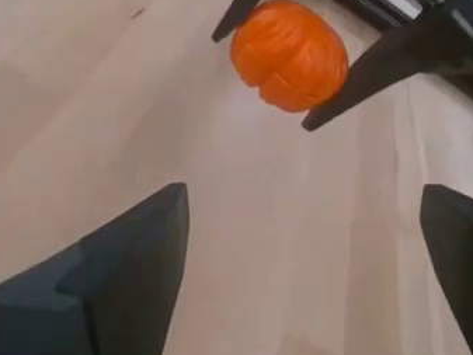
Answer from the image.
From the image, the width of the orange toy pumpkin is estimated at 49 millimetres.
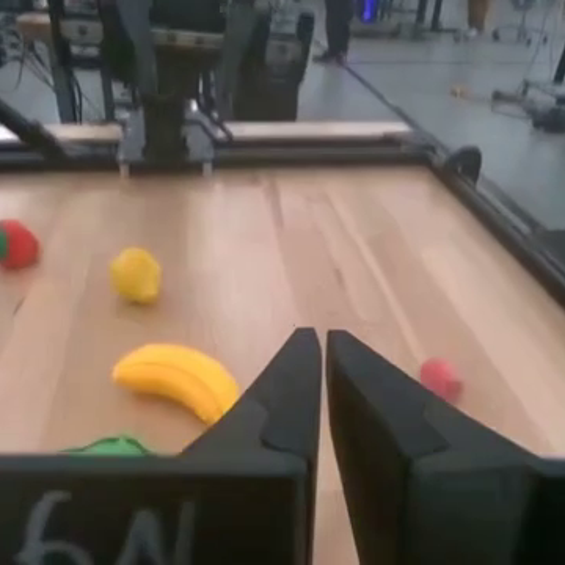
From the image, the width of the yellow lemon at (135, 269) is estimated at 41 millimetres.
